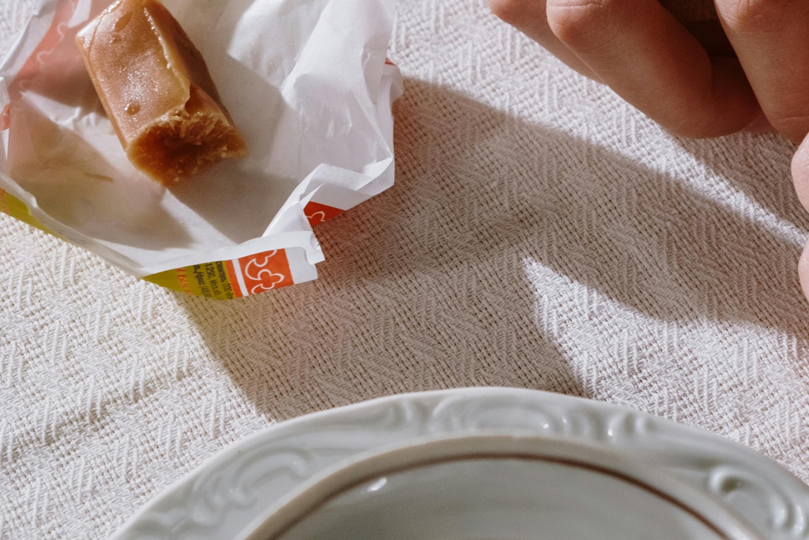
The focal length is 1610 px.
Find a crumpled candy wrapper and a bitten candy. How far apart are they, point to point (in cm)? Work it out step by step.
Crumpled candy wrapper: at (258, 59), depth ≈ 25.1 cm
Bitten candy: at (157, 90), depth ≈ 23.4 cm
Difference across the image ≈ 1.5 cm
Depth difference = 25.1 - 23.4 = 1.7 cm
Distance = √(difference across the image² + depth difference²) = √(1.5² + 1.7²) = 2.3 cm
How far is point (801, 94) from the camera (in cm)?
23.2
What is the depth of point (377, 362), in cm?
23.2
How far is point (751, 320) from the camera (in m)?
0.23
